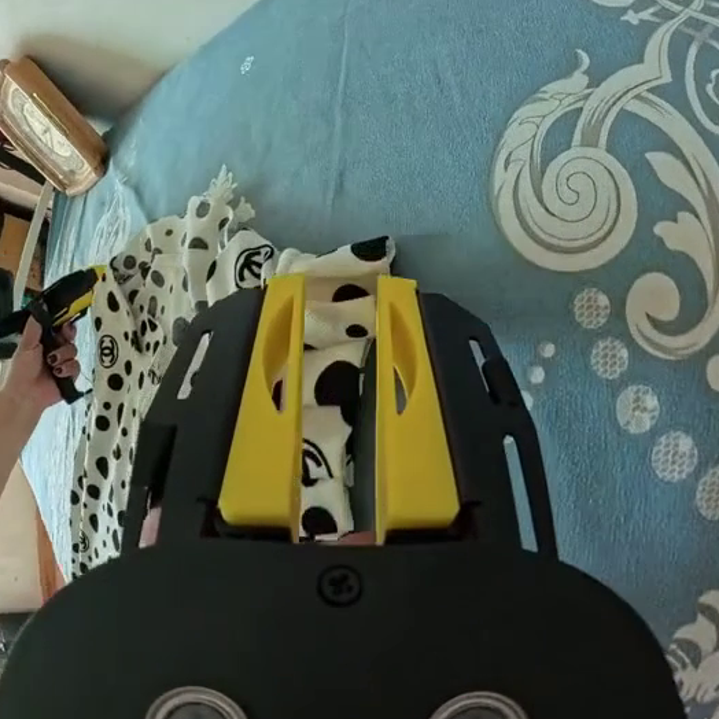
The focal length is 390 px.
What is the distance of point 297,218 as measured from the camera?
0.23 m

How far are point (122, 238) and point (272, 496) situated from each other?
1.699ft

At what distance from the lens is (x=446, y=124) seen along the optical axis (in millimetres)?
170

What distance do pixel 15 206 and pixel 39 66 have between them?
165.5cm

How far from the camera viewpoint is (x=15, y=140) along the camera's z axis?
1.975 feet

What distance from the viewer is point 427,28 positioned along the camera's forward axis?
0.583ft

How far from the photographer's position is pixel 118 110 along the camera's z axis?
0.58 metres

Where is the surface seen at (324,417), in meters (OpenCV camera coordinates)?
(-0.016, 0.027, 0.179)

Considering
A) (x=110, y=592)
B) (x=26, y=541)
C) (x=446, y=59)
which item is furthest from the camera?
(x=26, y=541)

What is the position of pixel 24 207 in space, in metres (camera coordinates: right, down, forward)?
(-1.820, -0.741, 1.476)

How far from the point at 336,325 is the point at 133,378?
10.58 inches

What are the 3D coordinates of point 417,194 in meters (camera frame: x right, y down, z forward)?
(0.030, -0.081, 0.179)

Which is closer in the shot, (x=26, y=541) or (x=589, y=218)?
(x=589, y=218)

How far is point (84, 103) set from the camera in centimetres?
55.0

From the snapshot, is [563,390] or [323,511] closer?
[563,390]

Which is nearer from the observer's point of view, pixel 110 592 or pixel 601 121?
pixel 110 592

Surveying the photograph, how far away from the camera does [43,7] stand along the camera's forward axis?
11.33 inches

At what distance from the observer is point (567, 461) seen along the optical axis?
0.13 meters

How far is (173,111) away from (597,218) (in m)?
0.51

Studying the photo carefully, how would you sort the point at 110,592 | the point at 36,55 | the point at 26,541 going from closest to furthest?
1. the point at 110,592
2. the point at 36,55
3. the point at 26,541

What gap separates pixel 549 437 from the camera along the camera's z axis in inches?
5.37

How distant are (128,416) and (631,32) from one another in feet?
1.57

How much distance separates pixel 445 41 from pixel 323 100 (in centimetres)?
9.5
